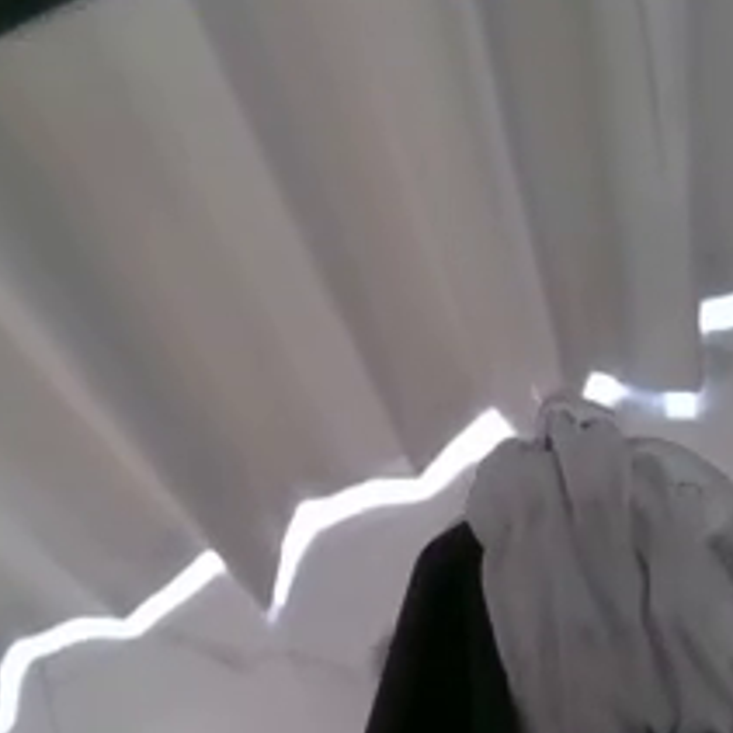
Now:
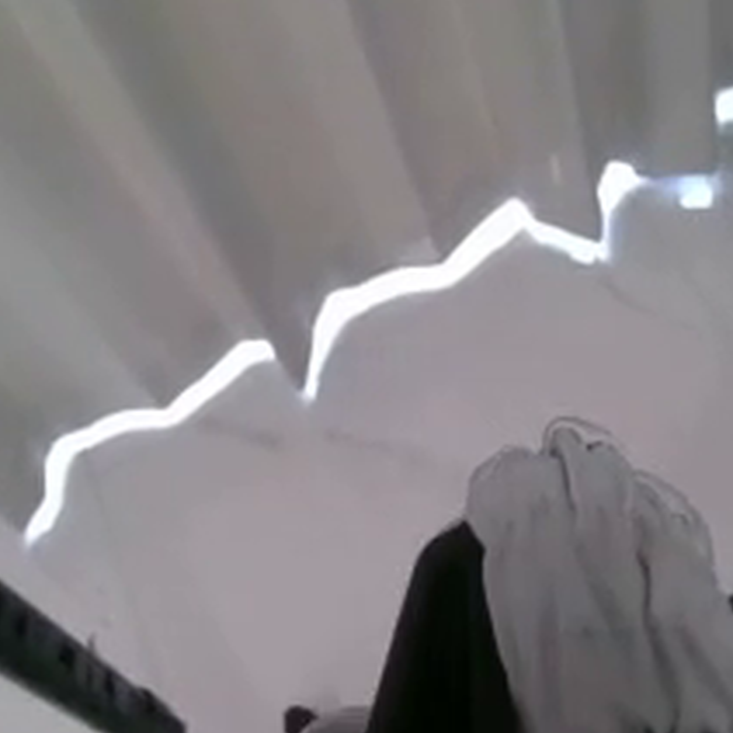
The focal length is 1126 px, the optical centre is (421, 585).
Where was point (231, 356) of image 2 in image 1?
[193, 567]
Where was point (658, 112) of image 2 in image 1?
[639, 324]
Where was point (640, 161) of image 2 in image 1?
[623, 372]
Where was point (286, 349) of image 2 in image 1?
[249, 572]
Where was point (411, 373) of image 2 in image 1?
[380, 591]
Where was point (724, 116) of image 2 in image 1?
[709, 326]
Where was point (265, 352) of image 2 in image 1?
[227, 571]
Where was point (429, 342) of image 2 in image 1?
[399, 557]
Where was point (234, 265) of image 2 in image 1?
[193, 495]
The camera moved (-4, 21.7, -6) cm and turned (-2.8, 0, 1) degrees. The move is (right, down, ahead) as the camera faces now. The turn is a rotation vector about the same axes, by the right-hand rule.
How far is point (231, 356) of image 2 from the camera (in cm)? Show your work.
Same point in image 1: (193, 567)
Lens distortion: small
Corrected for the turn = (193, 567) rotated by (2.8, 0, -1) degrees = (192, 516)
Disparity in y = 516 − 356 = 160 px
Pixels from centre = 516 − 585 = -69 px
Depth = (focal length × move down − pixels from centre × move ahead) ÷ disparity = (1126 × 21.7 − (-69) × (-6)) ÷ 160 = (24434.2 − 414) ÷ 160 = 24020.2 ÷ 160 = 150.1 cm
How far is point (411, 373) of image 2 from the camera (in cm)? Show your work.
Same point in image 1: (380, 591)
Lens distortion: small
Corrected for the turn = (380, 591) rotated by (2.8, 0, -1) degrees = (380, 537)
Disparity in y = 537 − 373 = 164 px
Pixels from centre = 537 − 585 = -48 px
Depth = (focal length × move down − pixels from centre × move ahead) ÷ disparity = (1126 × 21.7 − (-48) × (-6)) ÷ 164 = (24434.2 − 288) ÷ 164 = 24146.2 ÷ 164 = 147.2 cm
